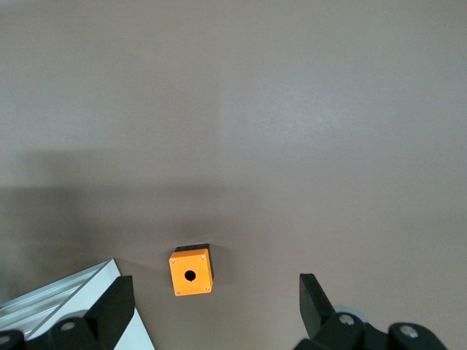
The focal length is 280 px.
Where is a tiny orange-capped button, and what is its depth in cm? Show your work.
Pixel: (190, 262)
Opposite edges: (171, 272), (211, 267)
Span in pixels = √((211 − 171)² + (272 − 267)²) = 40 px
True span ≈ 7.9 cm
Distance from the camera = focal length × true span / span in pixels = 280 × 7.9 / 40 = 55.3 cm
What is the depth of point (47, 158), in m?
0.594
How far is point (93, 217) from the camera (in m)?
0.605
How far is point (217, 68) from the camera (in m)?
0.561
